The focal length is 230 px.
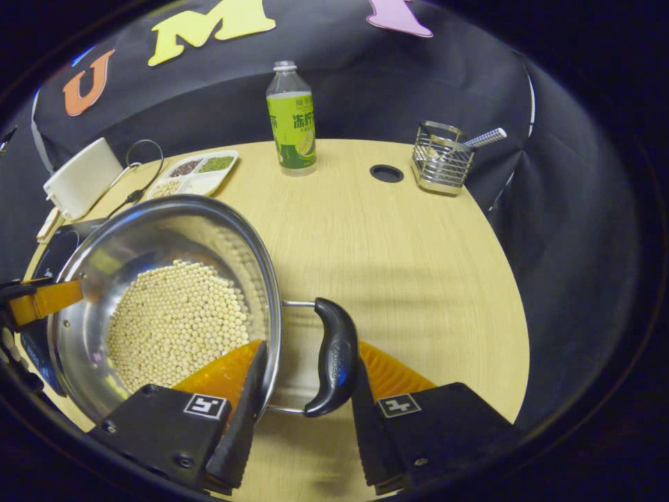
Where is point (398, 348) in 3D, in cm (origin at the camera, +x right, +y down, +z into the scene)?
(6.1, 9.9, 17.9)

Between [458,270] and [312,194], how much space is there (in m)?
0.227

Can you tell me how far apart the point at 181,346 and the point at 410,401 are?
18.8 centimetres

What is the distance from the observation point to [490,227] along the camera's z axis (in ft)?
0.933

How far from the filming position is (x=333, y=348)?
0.359 ft

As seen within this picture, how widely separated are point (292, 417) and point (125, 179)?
669 mm

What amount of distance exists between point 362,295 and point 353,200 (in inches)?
6.21

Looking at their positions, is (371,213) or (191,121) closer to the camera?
(371,213)

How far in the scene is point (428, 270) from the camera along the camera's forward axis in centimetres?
23.4

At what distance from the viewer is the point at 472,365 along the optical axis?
16.2 centimetres

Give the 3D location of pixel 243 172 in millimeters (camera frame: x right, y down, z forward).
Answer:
(-157, -161, 352)

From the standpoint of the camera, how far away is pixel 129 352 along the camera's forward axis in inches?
5.07

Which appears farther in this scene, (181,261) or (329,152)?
(329,152)

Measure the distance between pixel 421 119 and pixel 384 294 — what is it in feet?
1.780

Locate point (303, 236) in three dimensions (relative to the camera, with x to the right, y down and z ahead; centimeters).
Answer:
(-3.6, -1.9, 26.1)

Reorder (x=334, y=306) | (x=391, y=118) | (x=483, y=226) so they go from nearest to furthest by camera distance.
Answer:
(x=334, y=306), (x=483, y=226), (x=391, y=118)

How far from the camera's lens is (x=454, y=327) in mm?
191

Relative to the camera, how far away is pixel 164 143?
42.7cm

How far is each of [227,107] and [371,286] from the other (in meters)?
0.560

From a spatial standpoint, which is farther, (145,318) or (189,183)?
(189,183)

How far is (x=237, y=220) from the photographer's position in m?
0.156

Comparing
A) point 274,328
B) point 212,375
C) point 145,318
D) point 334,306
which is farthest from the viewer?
point 145,318

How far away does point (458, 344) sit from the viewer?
17.9 cm
